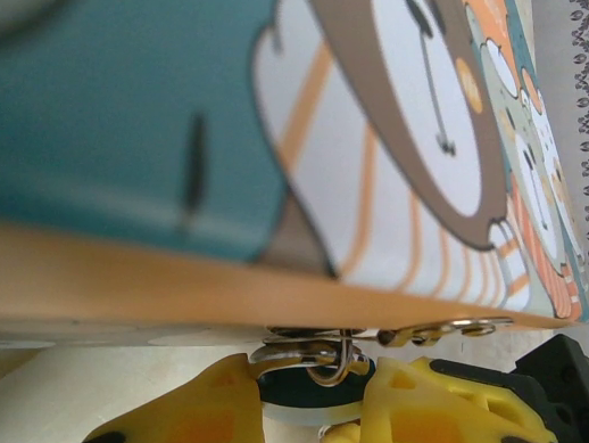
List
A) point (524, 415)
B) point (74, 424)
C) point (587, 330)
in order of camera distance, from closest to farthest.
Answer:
point (74, 424)
point (524, 415)
point (587, 330)

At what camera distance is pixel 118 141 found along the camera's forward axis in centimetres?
3.4

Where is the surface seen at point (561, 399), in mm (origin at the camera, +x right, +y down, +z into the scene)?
(93, 62, 151)

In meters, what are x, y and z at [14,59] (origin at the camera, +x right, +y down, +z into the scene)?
(-0.019, -0.011, 0.031)

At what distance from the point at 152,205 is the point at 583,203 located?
673 mm

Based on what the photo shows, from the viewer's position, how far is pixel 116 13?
0.04 m

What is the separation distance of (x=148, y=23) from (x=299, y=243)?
0.02 meters

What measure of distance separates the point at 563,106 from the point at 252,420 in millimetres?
675

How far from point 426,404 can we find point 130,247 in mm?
58

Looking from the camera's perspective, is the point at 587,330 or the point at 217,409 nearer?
the point at 217,409

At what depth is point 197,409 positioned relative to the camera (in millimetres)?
72

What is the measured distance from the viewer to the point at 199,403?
0.241ft

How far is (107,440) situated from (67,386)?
0.05 metres

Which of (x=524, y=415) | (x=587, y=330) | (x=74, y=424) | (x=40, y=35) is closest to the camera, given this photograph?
(x=40, y=35)

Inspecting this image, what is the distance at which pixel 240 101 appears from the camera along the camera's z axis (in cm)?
4.1

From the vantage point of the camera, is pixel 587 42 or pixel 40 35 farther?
pixel 587 42

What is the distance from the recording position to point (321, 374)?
8.4 centimetres

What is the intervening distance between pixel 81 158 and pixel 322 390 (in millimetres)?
70

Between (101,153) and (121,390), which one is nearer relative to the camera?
(101,153)

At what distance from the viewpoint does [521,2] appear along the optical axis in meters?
0.52

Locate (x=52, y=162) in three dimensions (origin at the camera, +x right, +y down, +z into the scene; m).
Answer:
(-0.017, -0.004, 0.031)

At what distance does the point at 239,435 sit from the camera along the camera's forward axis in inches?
2.57

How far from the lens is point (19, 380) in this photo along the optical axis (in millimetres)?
95
